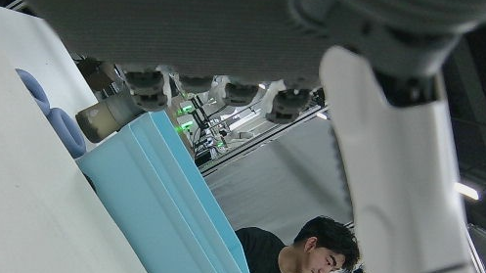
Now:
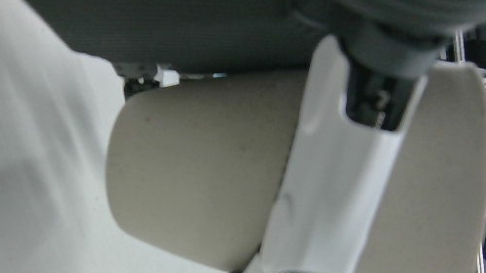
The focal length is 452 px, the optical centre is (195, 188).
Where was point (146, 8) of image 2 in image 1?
moved
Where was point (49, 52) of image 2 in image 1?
out of view
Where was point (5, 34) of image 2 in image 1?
out of view
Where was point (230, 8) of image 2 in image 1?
moved
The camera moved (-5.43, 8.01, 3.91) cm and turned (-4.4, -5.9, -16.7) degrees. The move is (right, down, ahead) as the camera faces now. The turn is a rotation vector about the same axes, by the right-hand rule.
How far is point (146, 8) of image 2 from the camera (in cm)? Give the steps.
Match in image 1: it moved, so can't triangulate
Depth ≈ 12.5 cm
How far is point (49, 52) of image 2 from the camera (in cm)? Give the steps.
Match in image 1: out of view, so can't triangulate
Depth ≈ 26.1 cm
